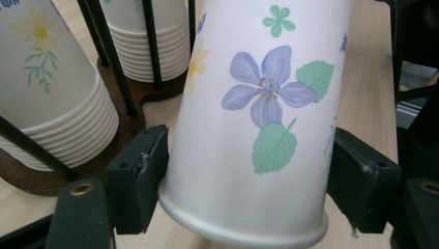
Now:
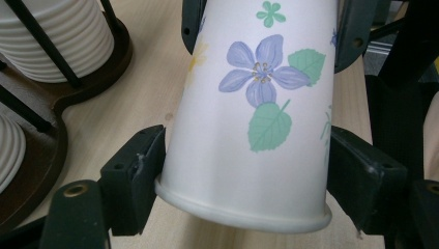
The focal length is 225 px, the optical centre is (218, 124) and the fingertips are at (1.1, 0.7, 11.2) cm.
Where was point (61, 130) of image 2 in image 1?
[142, 118]
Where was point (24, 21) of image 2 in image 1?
[149, 35]
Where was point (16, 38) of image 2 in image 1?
[135, 46]
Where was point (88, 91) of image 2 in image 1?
[165, 93]
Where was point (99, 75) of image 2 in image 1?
[177, 82]
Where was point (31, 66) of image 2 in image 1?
[133, 67]
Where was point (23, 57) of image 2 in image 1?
[132, 59]
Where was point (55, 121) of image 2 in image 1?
[140, 110]
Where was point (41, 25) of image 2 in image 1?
[157, 39]
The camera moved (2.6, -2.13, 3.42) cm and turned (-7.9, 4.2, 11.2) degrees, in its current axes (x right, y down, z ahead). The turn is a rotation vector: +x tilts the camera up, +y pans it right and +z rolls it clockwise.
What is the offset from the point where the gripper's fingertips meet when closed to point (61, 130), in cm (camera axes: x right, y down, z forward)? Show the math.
Match in image 1: (142, 118)
Lens distortion: small
Corrected for the turn = (142, 118) rotated by (7.9, -4.2, -11.2) degrees = (120, 103)
Disparity in x = 120 - 61 = 59 px
Pixels from centre = 120 - 218 = -98 px
Depth = (focal length * move right - pixels from centre * move ahead) / disparity = (225 * 2.6 - (-98) * 3.42) / 59 = (585 - (-335.16)) / 59 = 920.16 / 59 = 15.6 cm
Right of the camera = (x - centre x) * depth / focal length = (61 - 218) * 15.6 / 225 = -10.9 cm
Down from the camera = (y - centre y) * depth / focal length = (130 - 124) * 15.6 / 225 = 0.4 cm
From the fingertips = (right, down, depth) - fingertips = (-10.9, 0.4, 15.6) - (1.1, 0.7, 11.2) = (-12.0, -0.3, 4.4) cm
Between the fingers? no
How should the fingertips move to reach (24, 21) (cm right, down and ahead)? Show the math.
Match in image 1: (149, 35)
Lens distortion: small
Corrected for the turn = (149, 35) rotated by (7.9, -4.2, -11.2) degrees = (105, 12)
Disparity in x = 105 - 24 = 81 px
Pixels from centre = 105 - 218 = -113 px
Depth = (focal length * move right - pixels from centre * move ahead) / disparity = (225 * 2.6 - (-113) * 3.42) / 81 = (585 - (-386.46)) / 81 = 971.46 / 81 = 12.0 cm
Right of the camera ~ -10.5 cm
Down from the camera ~ -5.5 cm
From the fingertips = (right, down, depth) - fingertips = (-10.5, -5.5, 12.0) - (1.1, 0.7, 11.2) = (-11.6, -6.2, 0.8) cm
Between the fingers? no
